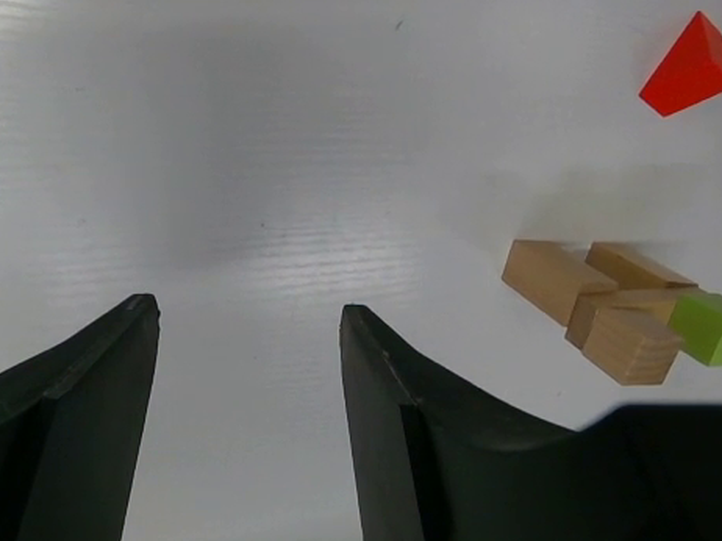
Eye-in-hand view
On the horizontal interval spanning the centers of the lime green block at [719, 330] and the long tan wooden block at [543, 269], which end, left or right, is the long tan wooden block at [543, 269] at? left
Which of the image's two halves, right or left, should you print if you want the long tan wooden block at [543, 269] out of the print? left
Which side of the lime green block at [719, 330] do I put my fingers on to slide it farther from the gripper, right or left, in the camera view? left
